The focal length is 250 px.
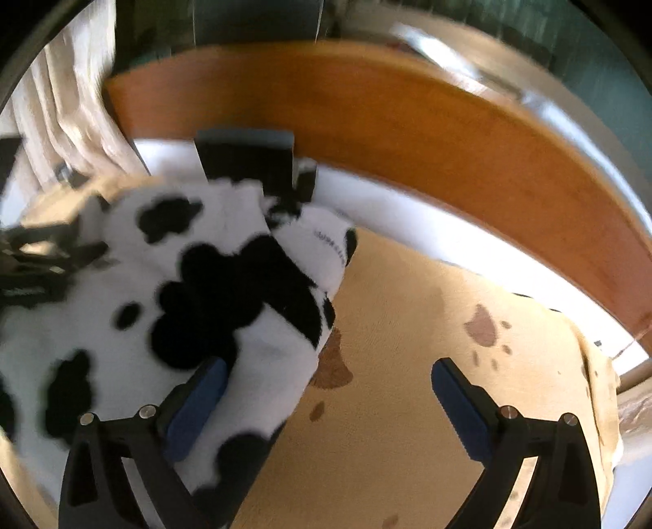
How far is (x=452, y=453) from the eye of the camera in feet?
0.423

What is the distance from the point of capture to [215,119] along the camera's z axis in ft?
0.639

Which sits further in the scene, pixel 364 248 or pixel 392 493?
pixel 364 248

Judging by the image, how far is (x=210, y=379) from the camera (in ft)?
0.281

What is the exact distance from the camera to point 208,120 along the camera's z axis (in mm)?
197

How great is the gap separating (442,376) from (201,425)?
100 millimetres

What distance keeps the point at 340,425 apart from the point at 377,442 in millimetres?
27

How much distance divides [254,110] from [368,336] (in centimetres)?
21.6

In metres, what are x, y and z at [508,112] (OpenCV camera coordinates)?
(0.124, -0.118, 0.107)

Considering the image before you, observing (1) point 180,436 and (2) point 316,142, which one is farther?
(2) point 316,142

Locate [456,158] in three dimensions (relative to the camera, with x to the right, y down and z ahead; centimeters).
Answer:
(9.7, -9.5, 15.4)

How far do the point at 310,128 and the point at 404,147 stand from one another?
7.9 cm

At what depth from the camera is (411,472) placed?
12.2cm

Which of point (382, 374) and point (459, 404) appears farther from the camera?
point (382, 374)

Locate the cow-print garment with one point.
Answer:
[135,309]

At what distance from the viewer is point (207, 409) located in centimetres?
8.1

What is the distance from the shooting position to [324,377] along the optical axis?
0.511 ft

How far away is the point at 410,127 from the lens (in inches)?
5.88
